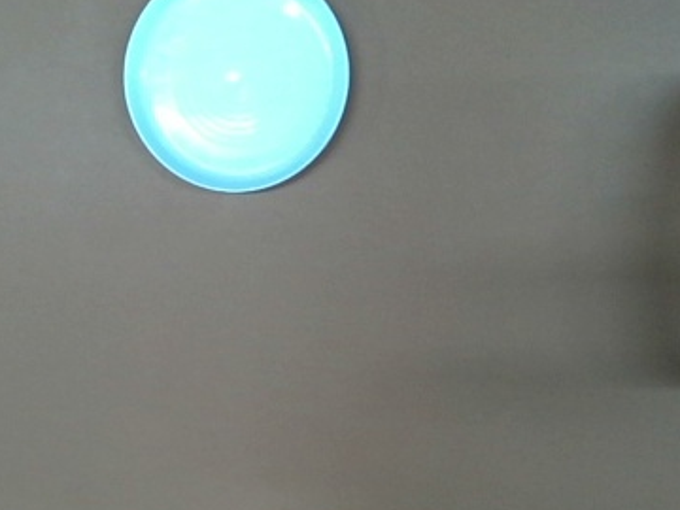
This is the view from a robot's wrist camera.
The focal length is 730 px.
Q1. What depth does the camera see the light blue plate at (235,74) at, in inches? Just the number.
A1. 24.1

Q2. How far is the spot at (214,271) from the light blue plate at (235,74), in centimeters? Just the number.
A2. 16.7

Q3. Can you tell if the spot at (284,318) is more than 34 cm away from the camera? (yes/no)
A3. Yes

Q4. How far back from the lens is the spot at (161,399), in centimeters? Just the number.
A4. 64.7

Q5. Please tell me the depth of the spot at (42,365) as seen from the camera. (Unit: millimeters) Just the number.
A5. 644

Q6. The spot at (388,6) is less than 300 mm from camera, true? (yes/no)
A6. No

